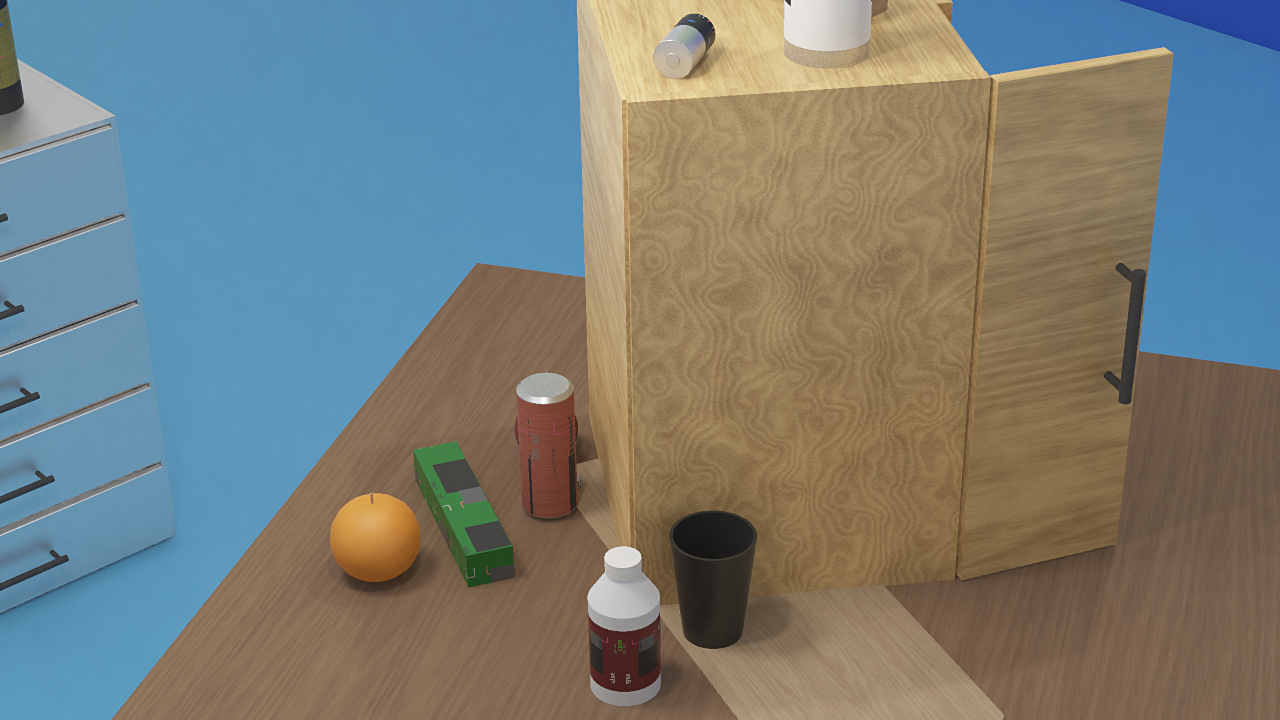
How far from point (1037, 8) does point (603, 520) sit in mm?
3771

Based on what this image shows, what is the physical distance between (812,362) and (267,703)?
1.766ft

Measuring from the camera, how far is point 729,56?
69.22 inches

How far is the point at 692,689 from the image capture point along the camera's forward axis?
71.83 inches

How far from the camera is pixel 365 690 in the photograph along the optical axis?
72.02 inches

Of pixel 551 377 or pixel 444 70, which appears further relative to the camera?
pixel 444 70

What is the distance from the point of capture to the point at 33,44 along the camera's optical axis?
5.393 meters

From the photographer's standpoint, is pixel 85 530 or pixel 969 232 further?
pixel 85 530

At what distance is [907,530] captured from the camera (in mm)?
1920

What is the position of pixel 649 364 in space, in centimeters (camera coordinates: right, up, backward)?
(0.8, -0.4, -179.9)

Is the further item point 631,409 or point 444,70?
point 444,70

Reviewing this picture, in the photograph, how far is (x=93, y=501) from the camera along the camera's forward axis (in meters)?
3.376

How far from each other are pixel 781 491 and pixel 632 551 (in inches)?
6.80

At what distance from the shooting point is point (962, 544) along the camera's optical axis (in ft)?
6.338

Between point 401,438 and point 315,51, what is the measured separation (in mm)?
3309

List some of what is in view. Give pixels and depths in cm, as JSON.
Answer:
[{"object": "battery", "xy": [684, 46], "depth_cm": 170.1}, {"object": "box", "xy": [463, 514], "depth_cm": 199.1}]

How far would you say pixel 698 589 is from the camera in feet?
6.008

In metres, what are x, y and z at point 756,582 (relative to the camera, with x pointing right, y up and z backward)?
(0.103, -0.198, -1.926)
